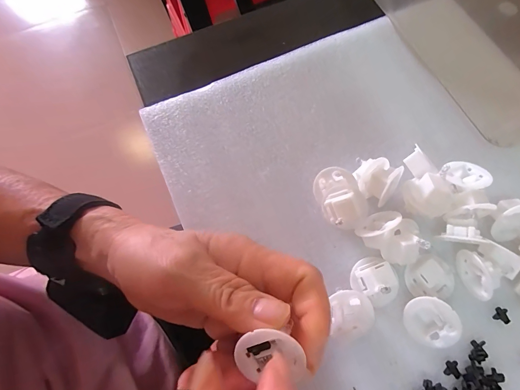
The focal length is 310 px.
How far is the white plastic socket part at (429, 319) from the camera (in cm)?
19.5
